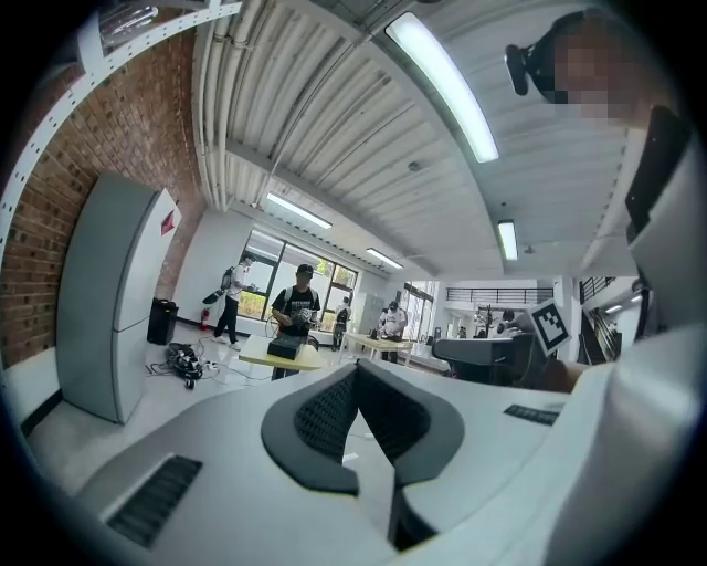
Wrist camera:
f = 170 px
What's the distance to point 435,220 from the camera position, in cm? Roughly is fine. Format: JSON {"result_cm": 247}
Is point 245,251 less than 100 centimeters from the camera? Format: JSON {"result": false}
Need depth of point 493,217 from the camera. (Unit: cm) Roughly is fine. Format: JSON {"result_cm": 191}
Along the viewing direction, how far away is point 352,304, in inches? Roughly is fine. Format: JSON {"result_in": 201}
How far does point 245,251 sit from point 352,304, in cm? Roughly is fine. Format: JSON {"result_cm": 330}
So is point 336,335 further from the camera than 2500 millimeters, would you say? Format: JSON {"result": true}
